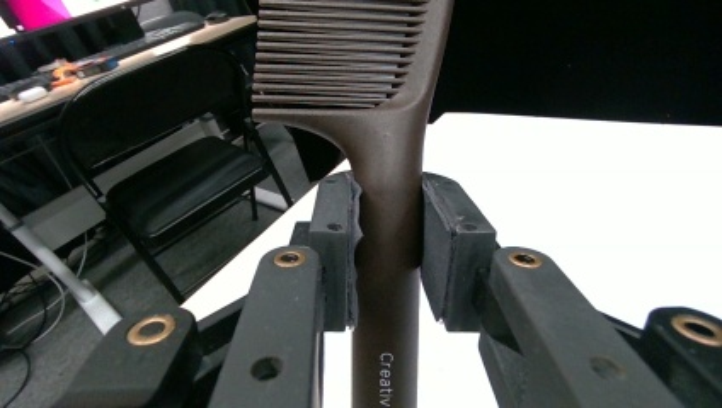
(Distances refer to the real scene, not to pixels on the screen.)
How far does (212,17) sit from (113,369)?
5.016 ft

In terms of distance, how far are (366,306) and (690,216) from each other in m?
0.324

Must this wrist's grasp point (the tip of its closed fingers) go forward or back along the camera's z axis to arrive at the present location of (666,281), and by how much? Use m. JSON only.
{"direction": "forward", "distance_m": 0.138}

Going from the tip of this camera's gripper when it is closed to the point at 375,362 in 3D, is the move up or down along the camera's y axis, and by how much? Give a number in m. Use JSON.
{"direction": "down", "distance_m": 0.041}

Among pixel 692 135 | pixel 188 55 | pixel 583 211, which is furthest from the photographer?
pixel 188 55

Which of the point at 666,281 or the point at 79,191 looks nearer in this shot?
the point at 666,281

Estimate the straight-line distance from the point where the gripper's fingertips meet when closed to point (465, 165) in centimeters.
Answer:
32.3

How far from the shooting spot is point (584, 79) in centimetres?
78.3

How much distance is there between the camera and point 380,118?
0.089m

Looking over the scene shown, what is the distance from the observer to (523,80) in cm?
89.0

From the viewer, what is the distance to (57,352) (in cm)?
121.3

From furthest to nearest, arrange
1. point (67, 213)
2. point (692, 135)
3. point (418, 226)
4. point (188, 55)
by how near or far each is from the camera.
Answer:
point (67, 213)
point (188, 55)
point (692, 135)
point (418, 226)

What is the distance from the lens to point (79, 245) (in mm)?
1514

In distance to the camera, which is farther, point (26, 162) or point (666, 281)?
point (26, 162)

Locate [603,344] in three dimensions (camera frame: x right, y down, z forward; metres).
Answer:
(0.034, 0.020, 0.052)

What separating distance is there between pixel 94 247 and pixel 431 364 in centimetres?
184.6

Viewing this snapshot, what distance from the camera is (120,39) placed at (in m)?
1.445

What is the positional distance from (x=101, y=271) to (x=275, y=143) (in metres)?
1.090

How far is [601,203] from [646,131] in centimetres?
14.1

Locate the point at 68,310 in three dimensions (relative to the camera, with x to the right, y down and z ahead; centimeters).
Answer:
(-109.0, 39.6, 136.6)

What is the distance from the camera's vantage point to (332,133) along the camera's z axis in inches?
3.59

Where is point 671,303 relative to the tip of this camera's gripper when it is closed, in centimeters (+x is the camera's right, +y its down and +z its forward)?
(19.1, 6.2, 12.5)

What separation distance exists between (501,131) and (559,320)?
43.9 cm

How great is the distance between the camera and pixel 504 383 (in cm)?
6.8

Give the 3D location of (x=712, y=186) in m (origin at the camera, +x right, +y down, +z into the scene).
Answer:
(0.297, -0.015, 0.310)

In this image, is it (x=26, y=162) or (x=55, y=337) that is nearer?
(x=55, y=337)

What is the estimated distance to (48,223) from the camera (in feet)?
4.025
